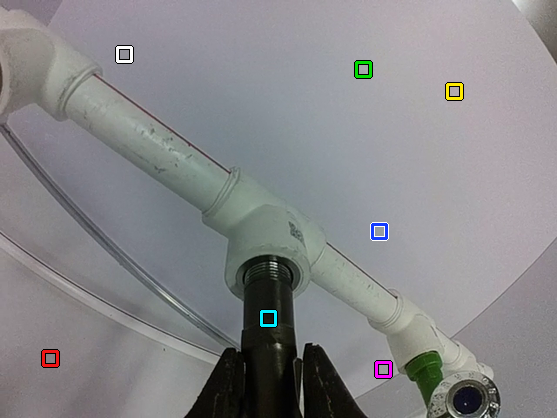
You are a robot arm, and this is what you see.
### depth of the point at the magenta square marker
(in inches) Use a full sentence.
The point at the magenta square marker sits 24.9 inches from the camera.

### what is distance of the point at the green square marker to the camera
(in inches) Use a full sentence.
Seen from the camera, the point at the green square marker lies at a depth of 17.2 inches.

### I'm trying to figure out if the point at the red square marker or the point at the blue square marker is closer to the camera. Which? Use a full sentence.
Depth-wise, of the point at the red square marker and the point at the blue square marker, the nearer is the point at the red square marker.

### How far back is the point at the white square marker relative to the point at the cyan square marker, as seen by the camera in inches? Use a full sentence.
The range offset of the point at the white square marker beyond the point at the cyan square marker is 14.2 inches.

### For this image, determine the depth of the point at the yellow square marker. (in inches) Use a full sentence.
The camera sees the point at the yellow square marker at a depth of 16.7 inches.

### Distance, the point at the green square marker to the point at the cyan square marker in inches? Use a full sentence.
Taking depth into account, the point at the green square marker and the point at the cyan square marker are 17.8 inches apart.

